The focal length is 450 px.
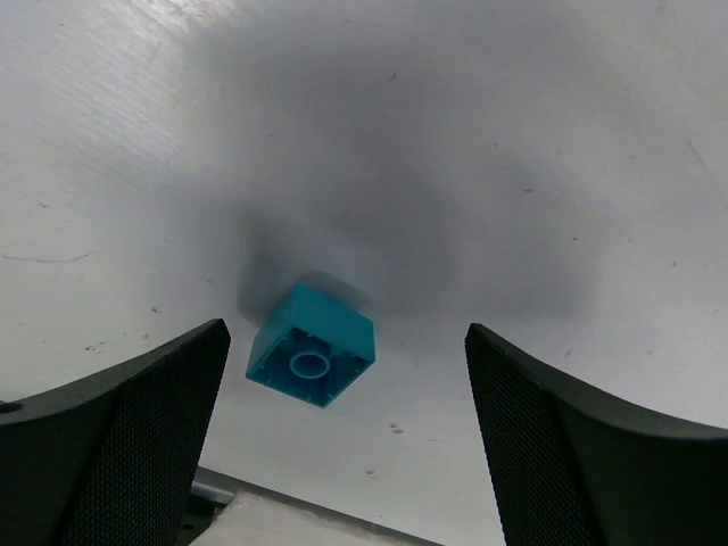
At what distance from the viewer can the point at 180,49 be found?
0.106m

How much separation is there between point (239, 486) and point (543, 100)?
0.227 meters

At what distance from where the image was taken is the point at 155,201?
0.131 m

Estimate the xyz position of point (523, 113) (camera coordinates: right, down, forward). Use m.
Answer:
(0.043, -0.043, 0.117)

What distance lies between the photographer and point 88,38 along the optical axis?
0.343 ft

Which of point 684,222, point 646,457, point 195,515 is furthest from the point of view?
point 195,515

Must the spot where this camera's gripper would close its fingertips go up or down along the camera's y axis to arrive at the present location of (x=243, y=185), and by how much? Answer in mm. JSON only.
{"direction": "up", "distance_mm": 44}

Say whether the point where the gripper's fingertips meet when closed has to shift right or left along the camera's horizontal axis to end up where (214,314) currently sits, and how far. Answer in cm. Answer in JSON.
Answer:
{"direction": "left", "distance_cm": 4.7}

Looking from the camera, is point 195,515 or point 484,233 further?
point 195,515

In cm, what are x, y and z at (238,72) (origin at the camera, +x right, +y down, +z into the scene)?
(-3.1, -5.1, 11.0)

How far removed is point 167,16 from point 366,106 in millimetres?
51

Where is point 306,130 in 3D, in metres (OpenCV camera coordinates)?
(-0.015, -0.039, 0.119)

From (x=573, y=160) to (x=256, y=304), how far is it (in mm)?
111

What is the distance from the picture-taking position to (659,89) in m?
0.114

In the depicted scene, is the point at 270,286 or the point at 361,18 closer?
the point at 361,18

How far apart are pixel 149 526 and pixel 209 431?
109 mm

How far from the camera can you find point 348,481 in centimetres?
23.4

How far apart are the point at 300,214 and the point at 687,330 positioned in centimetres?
15.3

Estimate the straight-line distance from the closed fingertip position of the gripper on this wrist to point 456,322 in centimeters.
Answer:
4.3

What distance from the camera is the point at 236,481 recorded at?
0.766ft

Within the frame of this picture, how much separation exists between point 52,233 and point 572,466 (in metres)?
0.153

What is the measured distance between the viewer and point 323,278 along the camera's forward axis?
0.150 meters

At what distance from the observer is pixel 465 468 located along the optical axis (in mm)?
228

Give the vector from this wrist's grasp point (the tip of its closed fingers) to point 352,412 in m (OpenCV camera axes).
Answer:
(0.001, 0.043, 0.047)

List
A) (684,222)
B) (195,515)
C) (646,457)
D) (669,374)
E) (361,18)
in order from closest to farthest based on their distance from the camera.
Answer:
(646,457), (361,18), (684,222), (669,374), (195,515)

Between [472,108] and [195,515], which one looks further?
[195,515]

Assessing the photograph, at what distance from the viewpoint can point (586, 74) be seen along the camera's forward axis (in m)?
0.112
